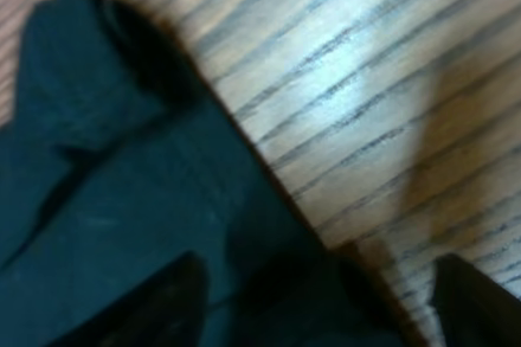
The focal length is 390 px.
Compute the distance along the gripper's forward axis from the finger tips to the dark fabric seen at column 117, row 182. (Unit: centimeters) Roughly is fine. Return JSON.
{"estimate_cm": 3}

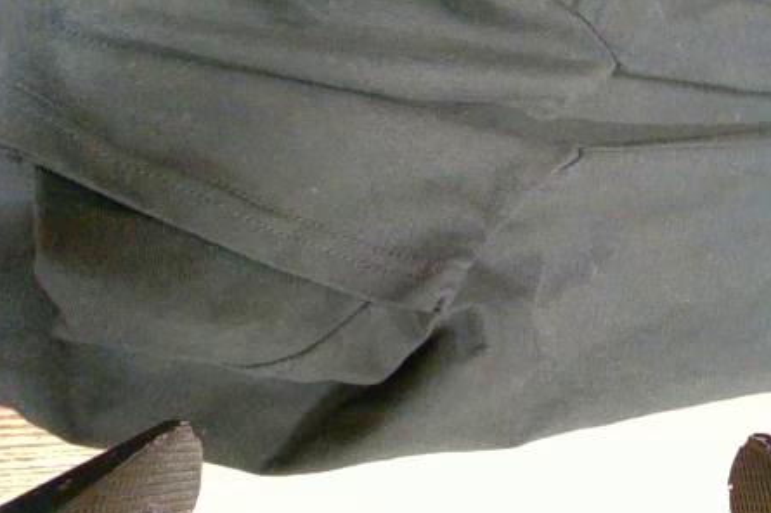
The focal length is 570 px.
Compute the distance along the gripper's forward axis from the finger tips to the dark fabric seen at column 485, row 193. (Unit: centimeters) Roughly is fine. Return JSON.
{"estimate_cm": 14}

